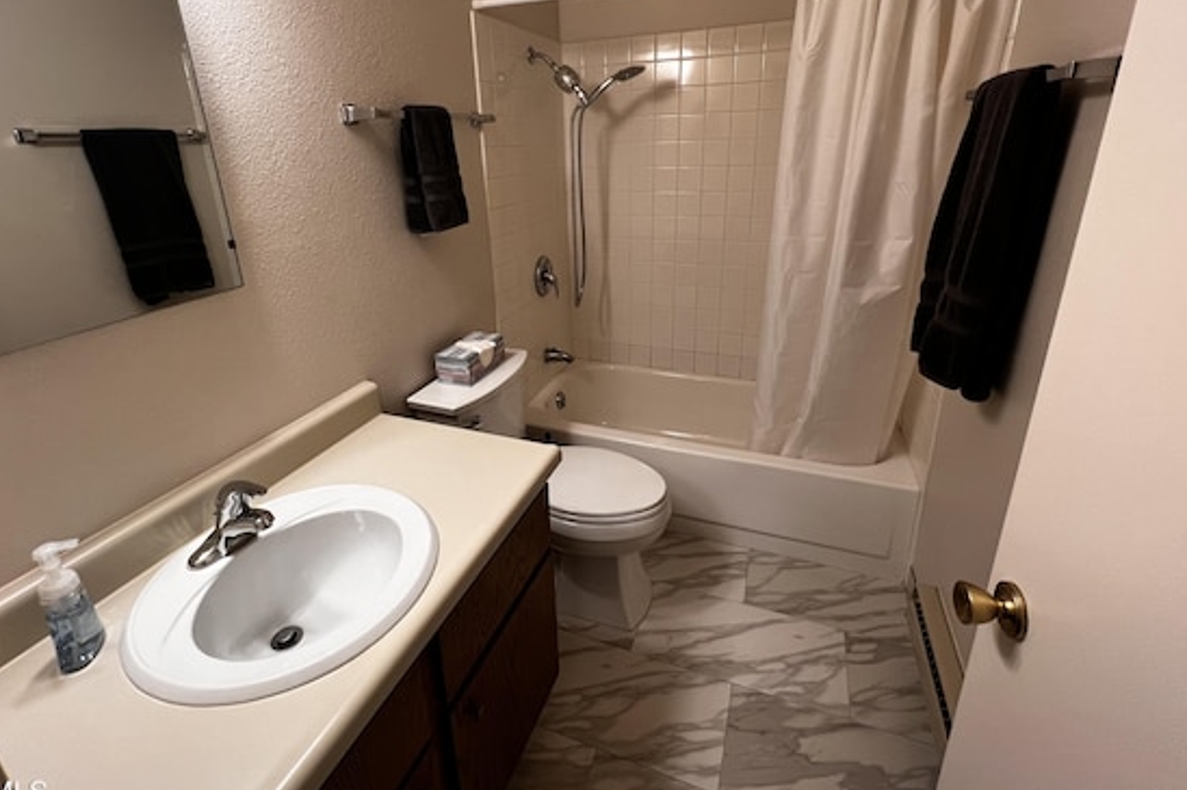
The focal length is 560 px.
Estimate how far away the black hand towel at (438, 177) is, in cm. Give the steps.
Edges: (424, 104), (439, 233)
Physical size ≈ 33.8 cm
Size in the image = sqrt((439 - 424)^2 + (233 - 104)^2) = 130 px
Distance = focal length * physical size / size in the image = 560 * 33.8 / 130 = 145.6 cm
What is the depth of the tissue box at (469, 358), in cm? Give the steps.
Edges: (436, 378), (503, 338)
Physical size ≈ 22.3 cm
Size in the image = sqrt((503 - 436)^2 + (378 - 338)^2) = 78 px
Distance = focal length * physical size / size in the image = 560 * 22.3 / 78 = 160.1 cm
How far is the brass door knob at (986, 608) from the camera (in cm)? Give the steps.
Edges: (954, 611), (1028, 611)
Physical size ≈ 7.8 cm
Size in the image = 1028 - 954 = 74 px
Distance = focal length * physical size / size in the image = 560 * 7.8 / 74 = 59.0 cm
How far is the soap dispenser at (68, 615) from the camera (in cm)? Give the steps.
Edges: (48, 541), (86, 667)
Physical size ≈ 17.4 cm
Size in the image = sqrt((86 - 48)^2 + (667 - 541)^2) = 132 px
Distance = focal length * physical size / size in the image = 560 * 17.4 / 132 = 73.8 cm
